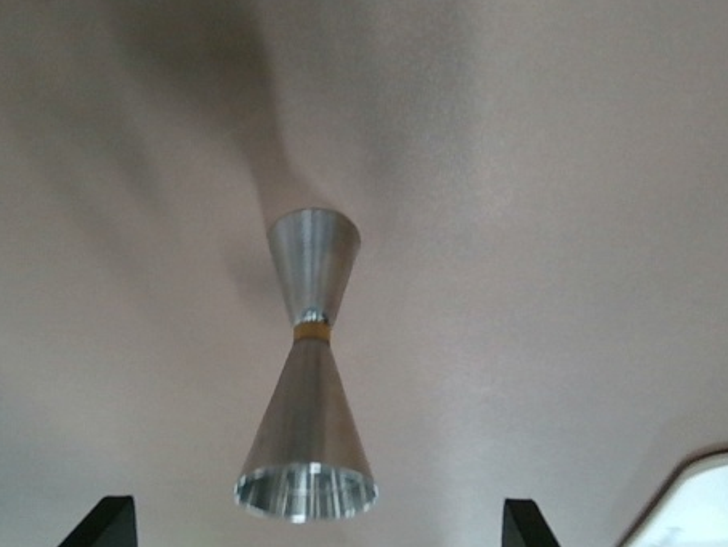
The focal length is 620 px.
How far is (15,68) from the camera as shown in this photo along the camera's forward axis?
0.680ft

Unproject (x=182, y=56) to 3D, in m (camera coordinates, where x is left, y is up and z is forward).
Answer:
(0.060, 0.071, 0.207)

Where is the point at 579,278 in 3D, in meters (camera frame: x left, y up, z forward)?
(-0.105, -0.003, 0.303)

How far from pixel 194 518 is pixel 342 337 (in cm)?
31.1

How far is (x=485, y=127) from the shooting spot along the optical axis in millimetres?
233

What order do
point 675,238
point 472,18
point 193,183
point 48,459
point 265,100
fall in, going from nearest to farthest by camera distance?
point 472,18 < point 265,100 < point 193,183 < point 675,238 < point 48,459

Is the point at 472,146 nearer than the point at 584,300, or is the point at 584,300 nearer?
the point at 472,146

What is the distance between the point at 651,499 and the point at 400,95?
0.48m

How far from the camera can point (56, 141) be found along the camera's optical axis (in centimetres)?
23.0

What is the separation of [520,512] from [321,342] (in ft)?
0.37

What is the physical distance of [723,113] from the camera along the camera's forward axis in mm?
231

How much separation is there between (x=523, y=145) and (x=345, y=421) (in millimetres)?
123

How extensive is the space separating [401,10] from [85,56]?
10.4 centimetres

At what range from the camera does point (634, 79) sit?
0.22 meters

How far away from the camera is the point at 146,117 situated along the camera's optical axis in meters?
0.22

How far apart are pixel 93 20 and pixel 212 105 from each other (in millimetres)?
45

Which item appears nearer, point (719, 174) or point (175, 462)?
point (719, 174)

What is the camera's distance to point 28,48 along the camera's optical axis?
20.2 cm

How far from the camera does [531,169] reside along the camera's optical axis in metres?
0.25

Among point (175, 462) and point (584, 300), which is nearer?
point (584, 300)

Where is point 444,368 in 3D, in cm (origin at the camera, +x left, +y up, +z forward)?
(-4.7, -5.5, 36.2)

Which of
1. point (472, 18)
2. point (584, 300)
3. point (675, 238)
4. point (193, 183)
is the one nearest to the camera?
point (472, 18)

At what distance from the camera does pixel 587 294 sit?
312mm
